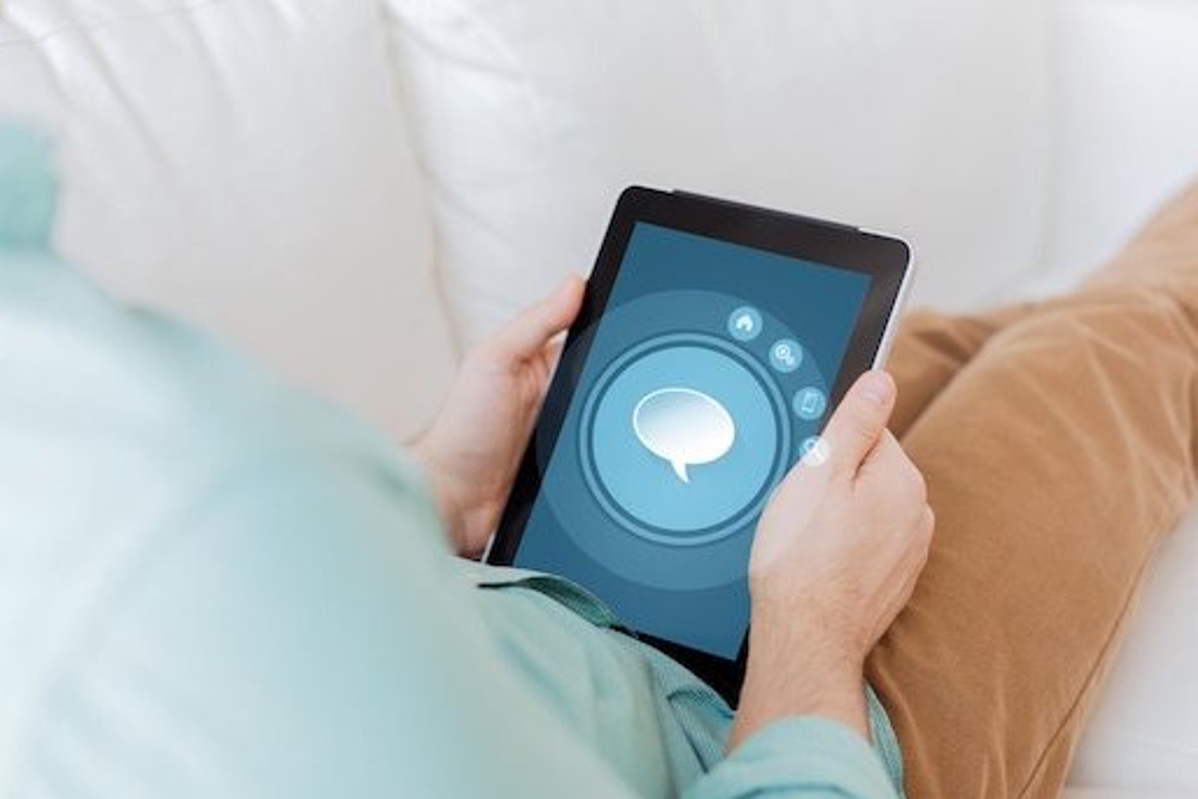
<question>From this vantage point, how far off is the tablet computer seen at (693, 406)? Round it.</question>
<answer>1.13 m</answer>
